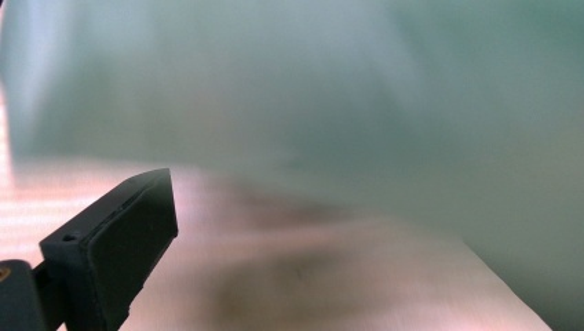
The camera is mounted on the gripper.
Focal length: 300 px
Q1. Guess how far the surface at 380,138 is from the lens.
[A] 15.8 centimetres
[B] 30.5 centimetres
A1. [A]

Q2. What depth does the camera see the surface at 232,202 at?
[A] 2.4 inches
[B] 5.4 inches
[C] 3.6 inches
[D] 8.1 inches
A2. [B]

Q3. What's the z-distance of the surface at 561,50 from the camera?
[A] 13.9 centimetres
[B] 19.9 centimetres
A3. [B]

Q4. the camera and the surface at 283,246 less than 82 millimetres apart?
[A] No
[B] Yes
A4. [A]

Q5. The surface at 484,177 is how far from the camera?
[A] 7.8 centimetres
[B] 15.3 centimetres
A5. [B]

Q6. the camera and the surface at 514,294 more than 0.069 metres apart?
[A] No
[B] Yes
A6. [B]

